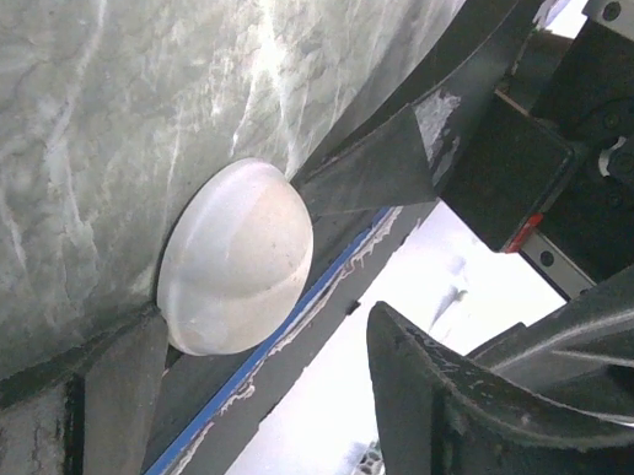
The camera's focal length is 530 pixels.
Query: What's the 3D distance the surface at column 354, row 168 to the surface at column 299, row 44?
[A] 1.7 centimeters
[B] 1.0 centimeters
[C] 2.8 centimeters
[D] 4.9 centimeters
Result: D
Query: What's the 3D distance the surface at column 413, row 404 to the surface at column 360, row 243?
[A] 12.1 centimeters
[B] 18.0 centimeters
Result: B
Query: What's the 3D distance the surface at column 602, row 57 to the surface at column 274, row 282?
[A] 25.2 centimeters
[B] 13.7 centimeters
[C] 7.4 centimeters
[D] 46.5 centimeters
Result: B
